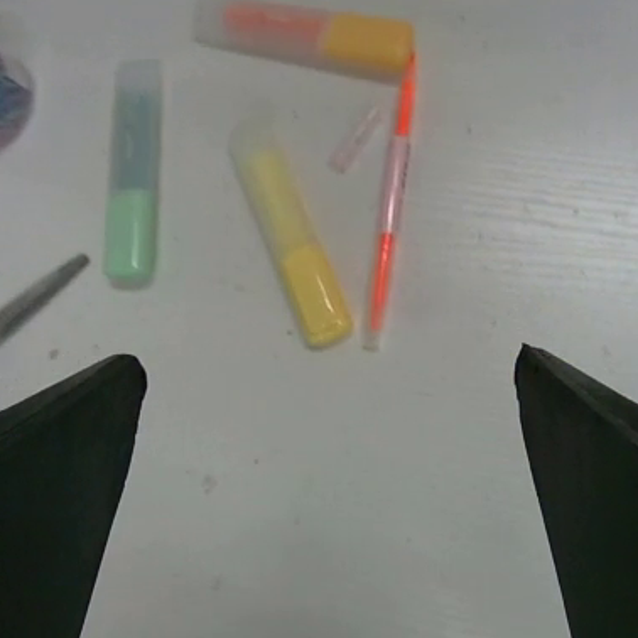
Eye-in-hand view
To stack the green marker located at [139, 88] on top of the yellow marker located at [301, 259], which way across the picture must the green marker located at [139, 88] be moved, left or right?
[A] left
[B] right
[B] right
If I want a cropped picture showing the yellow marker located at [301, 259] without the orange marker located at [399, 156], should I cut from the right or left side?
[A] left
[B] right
[B] right
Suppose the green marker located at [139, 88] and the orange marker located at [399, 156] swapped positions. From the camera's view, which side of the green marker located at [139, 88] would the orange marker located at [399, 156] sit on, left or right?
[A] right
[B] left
[B] left
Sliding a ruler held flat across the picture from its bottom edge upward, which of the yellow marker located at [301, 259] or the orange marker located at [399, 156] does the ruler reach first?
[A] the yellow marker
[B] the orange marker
[A] the yellow marker
